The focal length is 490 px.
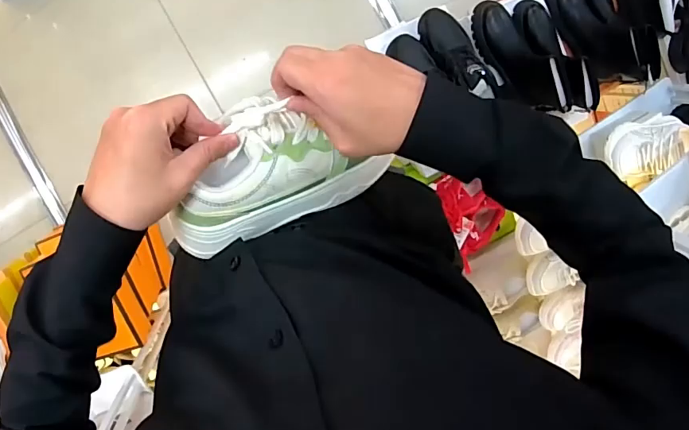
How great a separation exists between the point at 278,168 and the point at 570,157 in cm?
23.0

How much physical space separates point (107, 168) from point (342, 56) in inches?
7.27

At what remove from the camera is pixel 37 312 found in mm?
303

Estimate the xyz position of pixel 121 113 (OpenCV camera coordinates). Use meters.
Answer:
(-0.148, -0.070, 0.303)

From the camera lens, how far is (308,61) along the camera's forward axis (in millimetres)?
343

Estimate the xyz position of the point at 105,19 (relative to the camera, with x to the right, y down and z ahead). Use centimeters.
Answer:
(-67.3, -58.3, 123.6)

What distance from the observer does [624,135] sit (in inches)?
32.33

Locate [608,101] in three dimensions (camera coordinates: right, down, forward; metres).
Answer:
(0.816, -0.322, 1.302)

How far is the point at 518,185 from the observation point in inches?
13.75

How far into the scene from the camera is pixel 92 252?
295 millimetres

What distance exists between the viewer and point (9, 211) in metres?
1.326

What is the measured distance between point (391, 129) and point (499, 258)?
783 mm

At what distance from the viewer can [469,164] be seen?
0.350 meters

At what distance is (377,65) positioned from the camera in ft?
1.146

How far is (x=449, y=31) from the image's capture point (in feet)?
2.980
